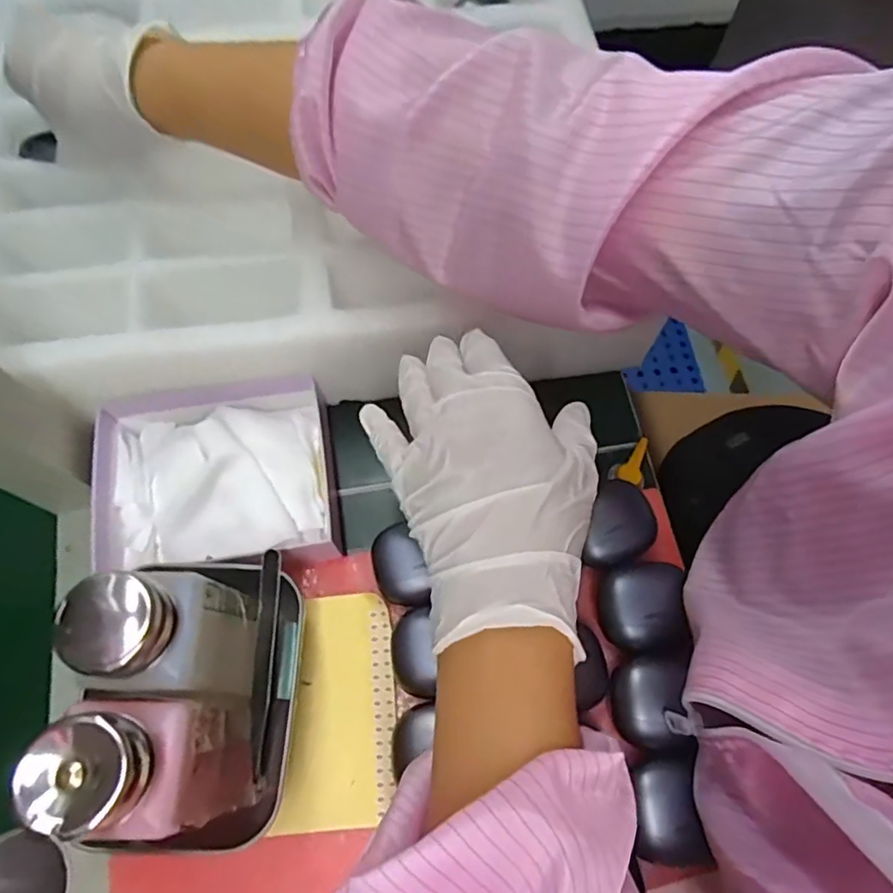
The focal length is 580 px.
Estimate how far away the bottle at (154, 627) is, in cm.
26.7
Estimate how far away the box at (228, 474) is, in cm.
36.2
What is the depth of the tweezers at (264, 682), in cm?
30.7
